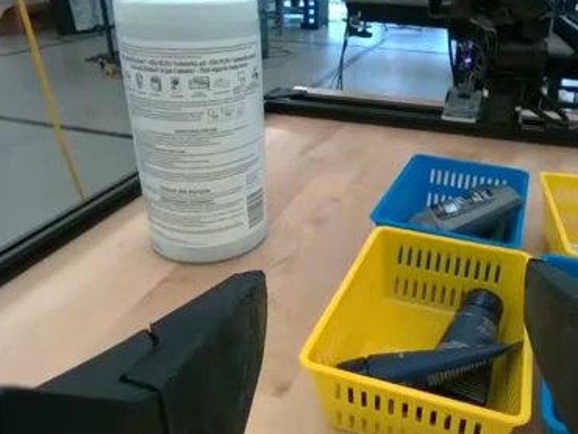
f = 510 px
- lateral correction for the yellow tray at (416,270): Right.
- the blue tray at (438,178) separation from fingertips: 40.8 cm.
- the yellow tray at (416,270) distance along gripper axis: 23.6 cm.
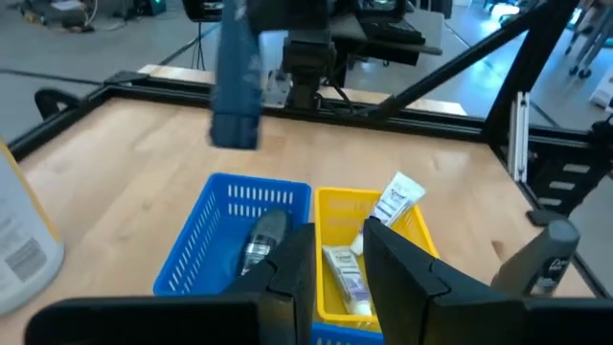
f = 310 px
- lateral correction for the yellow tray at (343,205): Right.
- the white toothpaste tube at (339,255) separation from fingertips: 23.0 cm.
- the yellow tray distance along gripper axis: 22.6 cm.
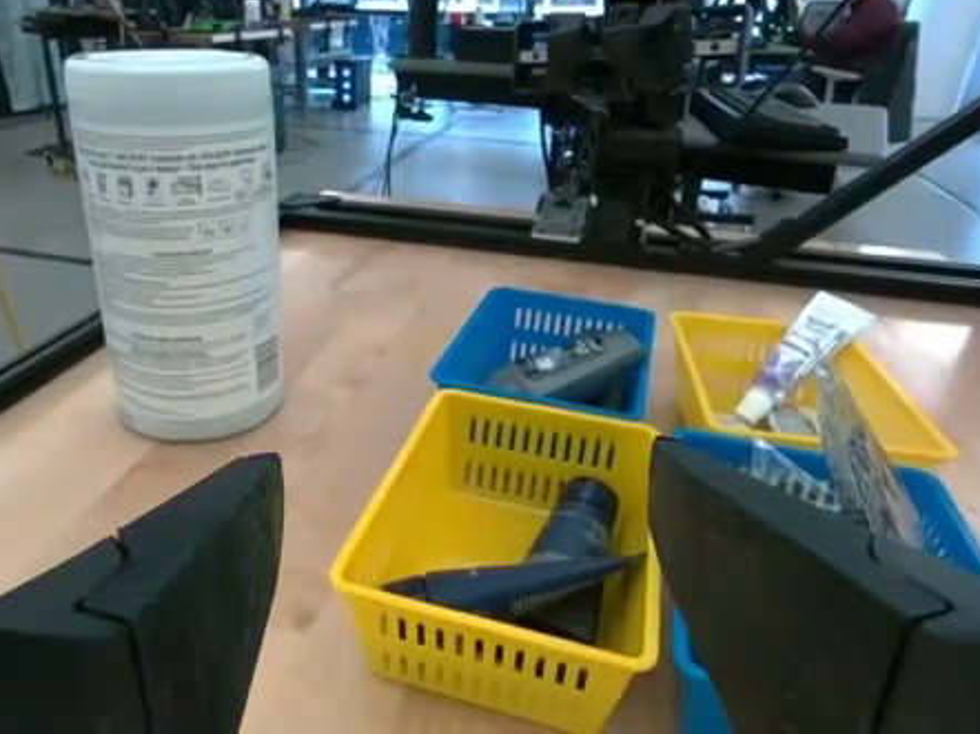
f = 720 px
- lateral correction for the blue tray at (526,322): Right.
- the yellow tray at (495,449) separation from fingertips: 26.9 cm.
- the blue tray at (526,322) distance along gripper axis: 38.6 cm.
